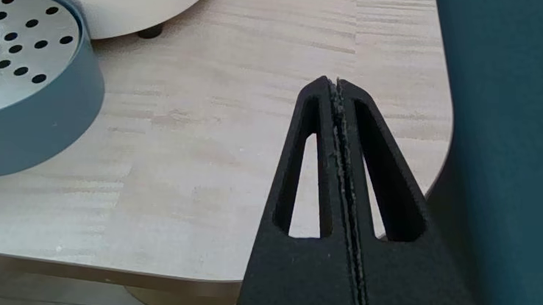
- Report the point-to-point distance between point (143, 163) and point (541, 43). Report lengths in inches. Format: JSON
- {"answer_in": 27.3}
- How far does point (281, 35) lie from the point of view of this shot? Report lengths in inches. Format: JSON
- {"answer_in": 13.9}
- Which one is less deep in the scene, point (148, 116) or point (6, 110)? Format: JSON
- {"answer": "point (6, 110)"}
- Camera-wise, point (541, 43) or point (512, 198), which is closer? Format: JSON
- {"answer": "point (512, 198)"}
